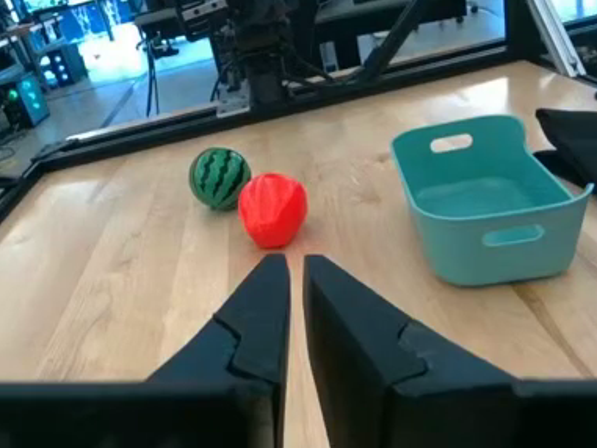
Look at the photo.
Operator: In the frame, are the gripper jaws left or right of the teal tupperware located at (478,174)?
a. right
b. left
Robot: b
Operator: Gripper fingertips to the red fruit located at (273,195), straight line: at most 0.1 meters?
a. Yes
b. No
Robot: b
